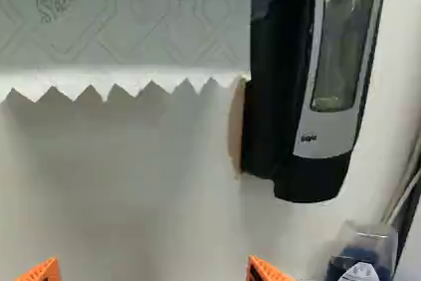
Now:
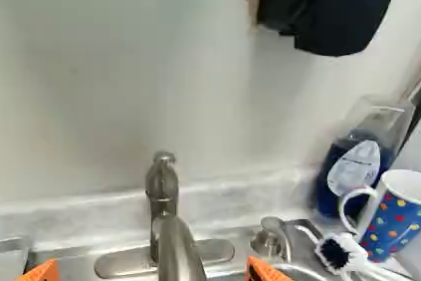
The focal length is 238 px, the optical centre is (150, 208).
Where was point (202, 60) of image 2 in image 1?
[199, 198]
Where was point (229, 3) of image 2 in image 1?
[217, 160]
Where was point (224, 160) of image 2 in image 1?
[228, 277]
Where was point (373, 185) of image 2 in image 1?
out of view
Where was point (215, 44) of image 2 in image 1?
[209, 187]
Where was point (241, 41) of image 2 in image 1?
[230, 184]
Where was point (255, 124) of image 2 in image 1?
[252, 245]
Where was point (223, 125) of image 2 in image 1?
[223, 246]
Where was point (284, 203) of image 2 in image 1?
out of view
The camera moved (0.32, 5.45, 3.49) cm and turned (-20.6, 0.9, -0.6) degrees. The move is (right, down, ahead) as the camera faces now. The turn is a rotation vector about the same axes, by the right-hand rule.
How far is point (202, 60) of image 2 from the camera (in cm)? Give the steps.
Same point in image 1: (199, 198)
Lens distortion: small
With the camera's turn undone = (199, 198) rotated by (20.6, -0.9, 0.6) degrees = (200, 108)
Shift in y = 108 − 60 = 48 px
Pixels from centre = 108 − 208 = -100 px
Depth = (focal length × move down − pixels from centre × move ahead) / shift = (238 × 5.45 − (-100) × 3.49) / 48 = (1297.1 − (-349)) / 48 = 1646.1 / 48 = 34.3 cm
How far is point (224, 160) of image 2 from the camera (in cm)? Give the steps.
Same point in image 1: (228, 277)
Lens distortion: small
With the camera's turn undone = (228, 277) rotated by (20.6, -0.9, 0.6) degrees = (221, 190)
Shift in y = 190 − 160 = 30 px
Pixels from centre = 190 − 208 = -18 px
Depth = (focal length × move down − pixels from centre × move ahead) / shift = (238 × 5.45 − (-18) × 3.49) / 30 = (1297.1 − (-62.82)) / 30 = 1359.92 / 30 = 45.3 cm
